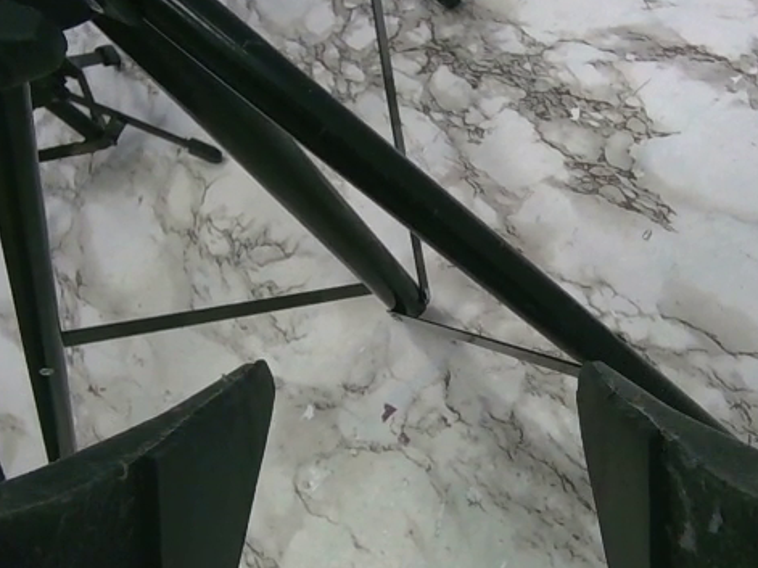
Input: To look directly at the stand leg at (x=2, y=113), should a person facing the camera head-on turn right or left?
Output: Right.
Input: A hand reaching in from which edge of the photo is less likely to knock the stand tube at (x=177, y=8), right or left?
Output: Right.
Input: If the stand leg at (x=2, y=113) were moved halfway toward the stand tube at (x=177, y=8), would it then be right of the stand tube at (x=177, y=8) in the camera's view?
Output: No.
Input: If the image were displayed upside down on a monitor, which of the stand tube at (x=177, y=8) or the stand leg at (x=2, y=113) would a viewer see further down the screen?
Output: The stand tube.
